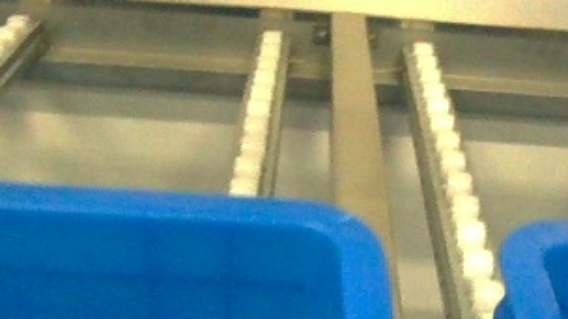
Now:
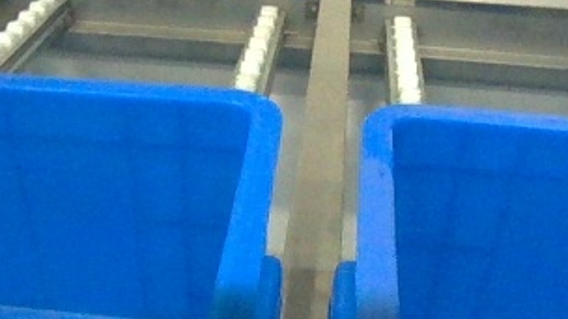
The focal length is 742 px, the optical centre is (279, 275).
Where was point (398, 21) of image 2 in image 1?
[419, 48]
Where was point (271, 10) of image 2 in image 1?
[275, 36]
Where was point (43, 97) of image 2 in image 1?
[26, 217]
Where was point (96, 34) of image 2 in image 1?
[73, 63]
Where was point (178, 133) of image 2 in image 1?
[223, 264]
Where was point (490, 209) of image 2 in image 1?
out of view
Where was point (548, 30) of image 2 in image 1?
out of view
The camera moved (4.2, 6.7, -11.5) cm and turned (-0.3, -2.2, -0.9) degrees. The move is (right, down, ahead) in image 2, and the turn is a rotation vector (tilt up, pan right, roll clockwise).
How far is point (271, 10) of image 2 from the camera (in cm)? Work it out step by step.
In image 1: (275, 36)
Lens distortion: small
With the camera's turn undone = (275, 36) rotated by (0.3, 2.2, 0.9) degrees = (307, 32)
Disparity in x = 307 − 271 = 36 px
Pixels from centre = 307 − 279 = 28 px
Depth = (focal length × move right − pixels from centre × move ahead) / disparity = (742 × 4.2 − 28 × (-11.5)) / 36 = (3116.4 − (-322)) / 36 = 3438.4 / 36 = 95.5 cm
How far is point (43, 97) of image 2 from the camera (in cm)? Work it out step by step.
In image 1: (26, 217)
Lens distortion: small
With the camera's turn undone = (26, 217) rotated by (0.3, 2.2, 0.9) degrees = (58, 210)
Disparity in y = 210 − 97 = 113 px
Pixels from centre = 210 − 275 = -65 px
Depth = (focal length × move down − pixels from centre × move ahead) / disparity = (742 × 6.7 − (-65) × (-11.5)) / 113 = (4971.4 − 747.5) / 113 = 4223.9 / 113 = 37.4 cm
